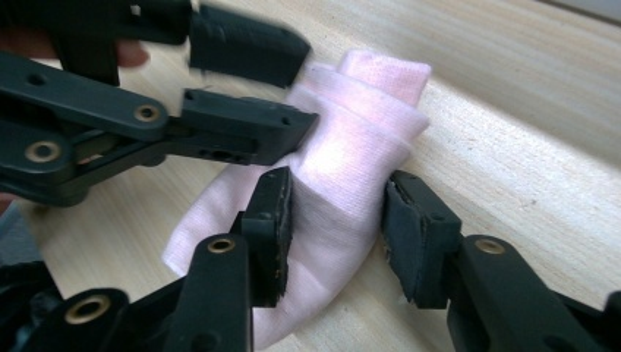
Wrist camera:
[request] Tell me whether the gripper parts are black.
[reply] Yes, they are black.
[request] Measure how far the point at [103, 244] and the cloth @ [344, 160] are from each other. Give it in centimeters.
[reply] 13.7 cm.
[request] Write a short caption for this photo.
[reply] Two grippers at a pale pink fabric item on a table
[request] Seen from the camera, which is farther off, the cloth @ [344, 160] or the point at [412, 35]?
[reply] The point at [412, 35].
[request] Say how much deeper the point at [103, 244] sits than the point at [353, 320]. Give it in centimeters.
[reply] 4.4 cm.
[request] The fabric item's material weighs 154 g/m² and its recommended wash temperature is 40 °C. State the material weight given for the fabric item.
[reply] 154 g/m²
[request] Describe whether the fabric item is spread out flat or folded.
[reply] The fabric item is folded over on itself.
